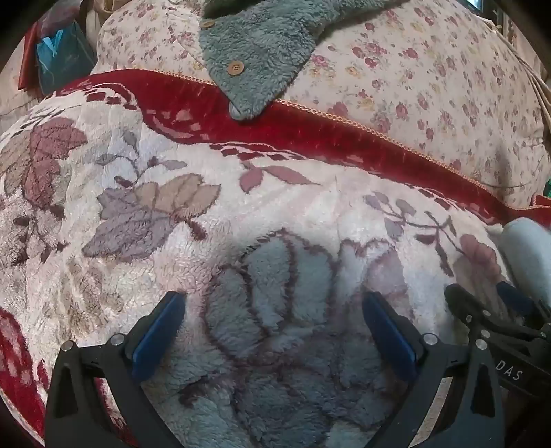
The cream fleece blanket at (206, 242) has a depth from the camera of 13.2 centimeters.
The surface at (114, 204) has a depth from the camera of 15.9 centimeters.
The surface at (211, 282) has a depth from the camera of 11.3 centimeters.
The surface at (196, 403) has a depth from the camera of 6.7 centimeters.
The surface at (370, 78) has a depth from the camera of 25.5 centimeters.
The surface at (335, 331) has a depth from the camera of 9.5 centimeters.
